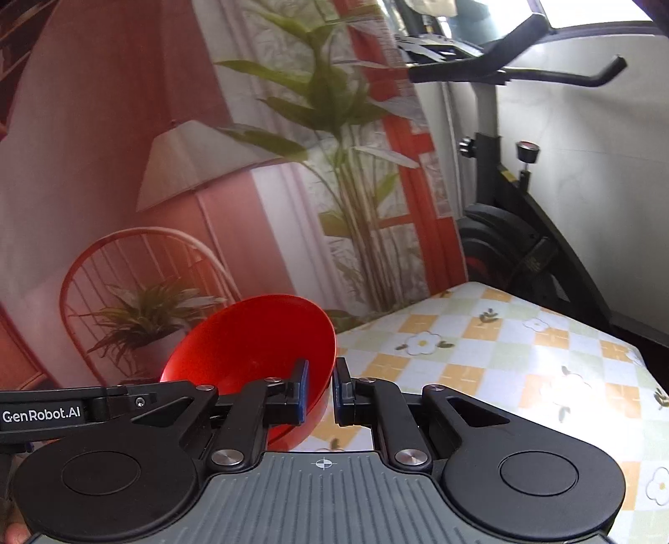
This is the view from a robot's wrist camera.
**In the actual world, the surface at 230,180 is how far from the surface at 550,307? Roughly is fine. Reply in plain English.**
The estimated distance from the surface at 550,307 to the surface at 230,180 is 738 mm.

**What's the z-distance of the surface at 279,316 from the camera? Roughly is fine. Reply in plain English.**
As far as I can tell, the surface at 279,316 is 191 mm from the camera.

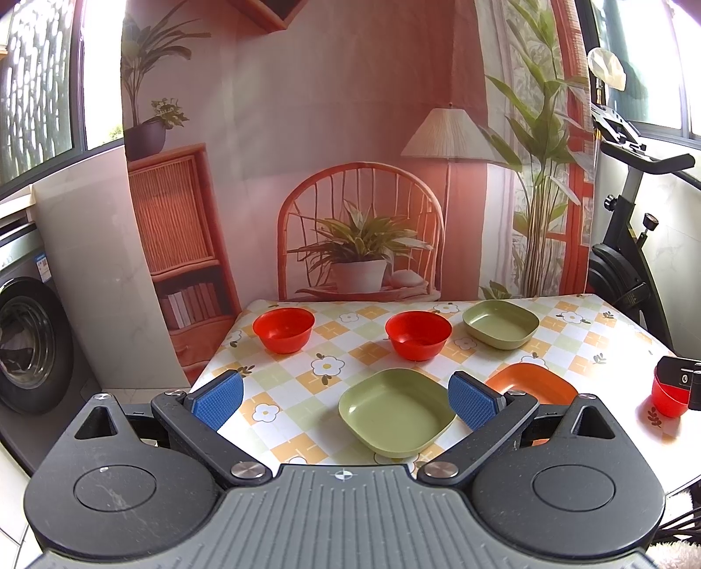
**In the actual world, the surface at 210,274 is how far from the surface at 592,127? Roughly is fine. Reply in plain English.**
The estimated distance from the surface at 592,127 to the surface at 210,274 is 1163 mm.

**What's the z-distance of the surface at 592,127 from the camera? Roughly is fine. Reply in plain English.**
As far as I can tell, the surface at 592,127 is 655 mm from the camera.

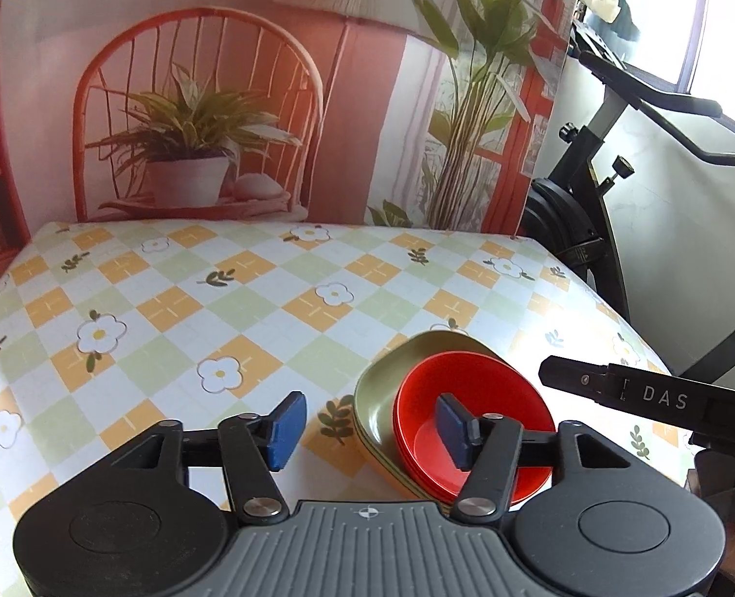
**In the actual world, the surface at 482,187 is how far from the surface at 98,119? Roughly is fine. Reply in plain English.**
The estimated distance from the surface at 98,119 to the surface at 482,187 is 744 mm.

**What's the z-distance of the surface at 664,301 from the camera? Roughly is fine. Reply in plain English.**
As far as I can tell, the surface at 664,301 is 798 mm from the camera.

